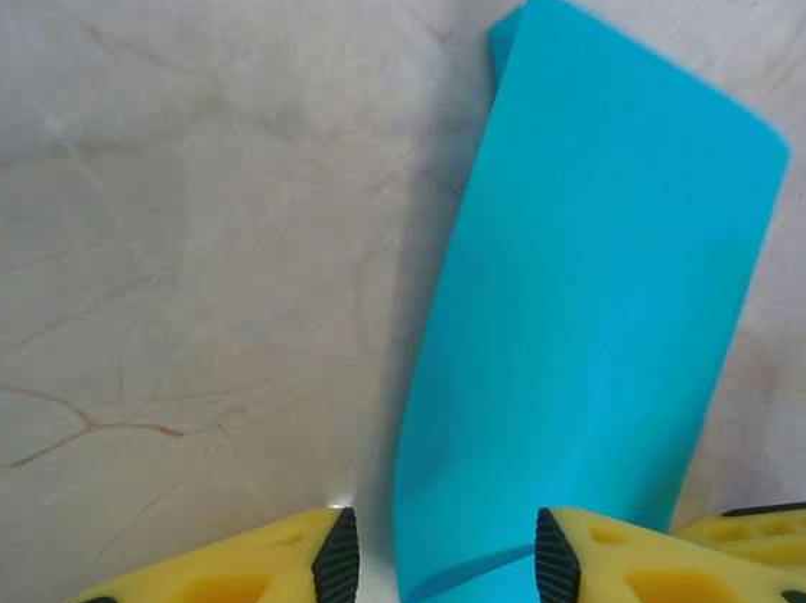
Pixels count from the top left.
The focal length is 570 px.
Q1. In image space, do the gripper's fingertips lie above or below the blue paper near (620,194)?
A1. Below

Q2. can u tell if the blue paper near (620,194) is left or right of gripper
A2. Right

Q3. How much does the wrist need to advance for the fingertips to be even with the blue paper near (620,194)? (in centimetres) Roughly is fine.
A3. About 5 cm

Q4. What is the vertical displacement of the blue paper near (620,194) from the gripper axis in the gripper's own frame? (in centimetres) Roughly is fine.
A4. Up 4 cm

